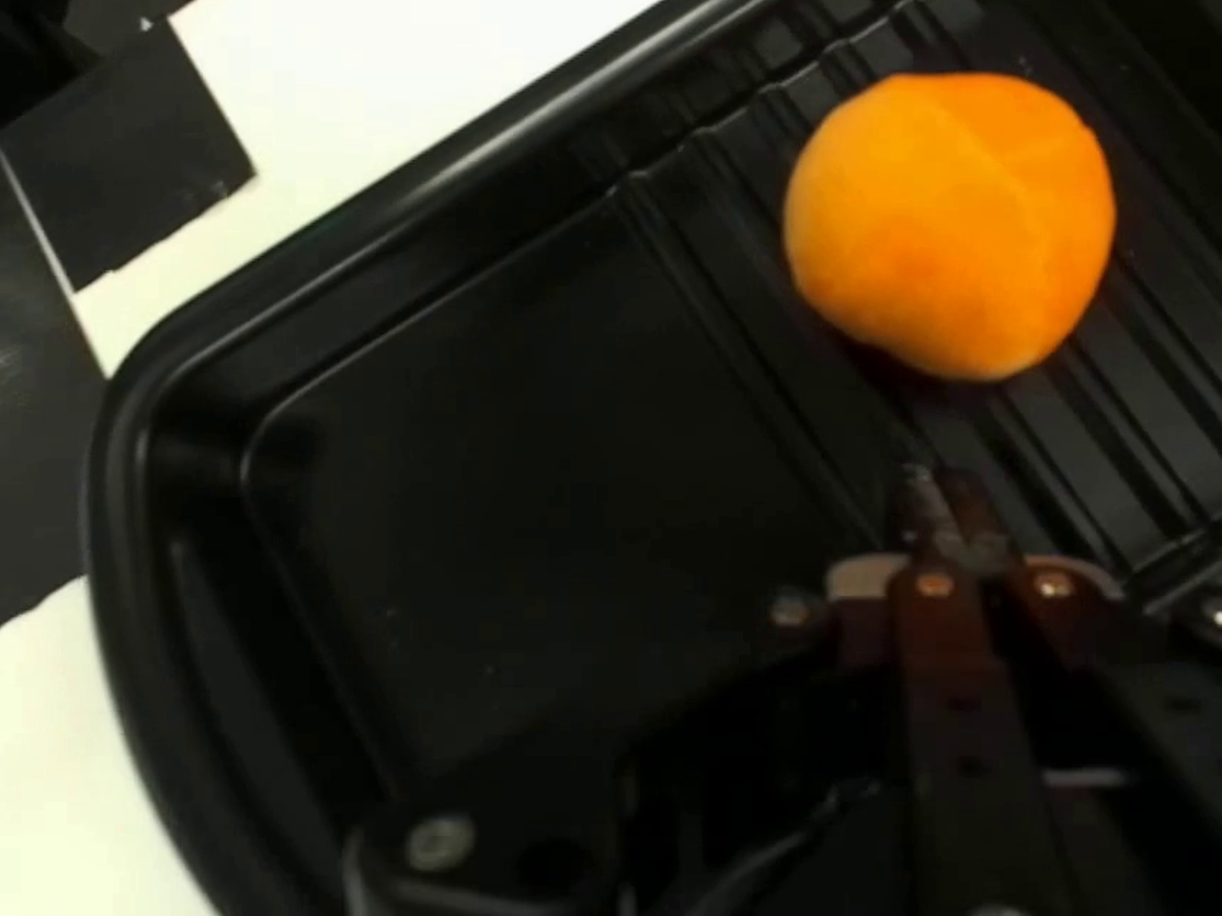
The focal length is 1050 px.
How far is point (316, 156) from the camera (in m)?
0.23
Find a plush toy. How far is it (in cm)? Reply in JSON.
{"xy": [952, 226], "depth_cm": 16.8}
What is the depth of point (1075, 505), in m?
0.20
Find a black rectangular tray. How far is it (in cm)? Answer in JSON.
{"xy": [430, 502], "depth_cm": 21.3}
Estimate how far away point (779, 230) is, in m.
0.21
